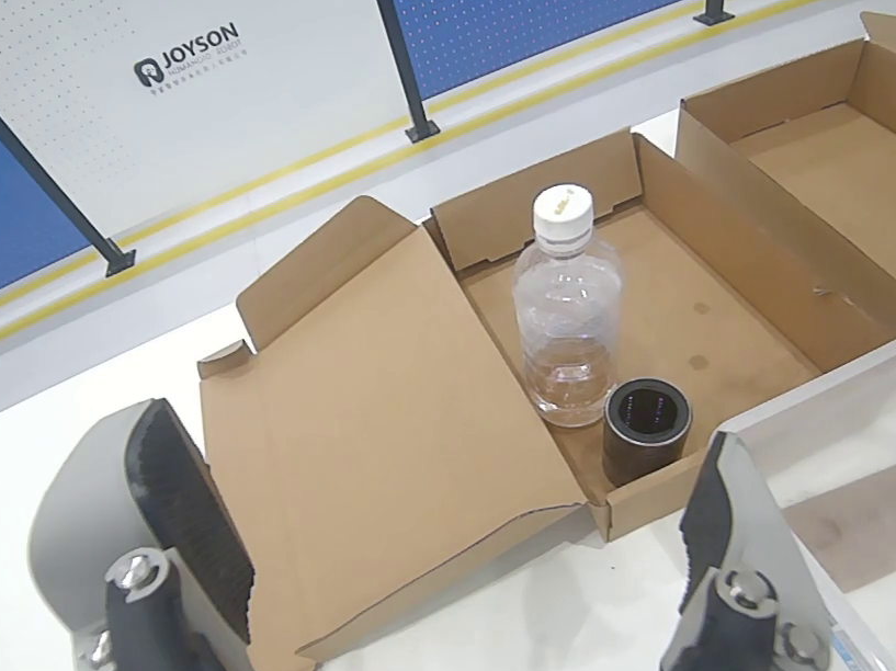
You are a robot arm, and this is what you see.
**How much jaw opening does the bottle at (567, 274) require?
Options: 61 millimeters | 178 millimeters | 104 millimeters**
61 millimeters

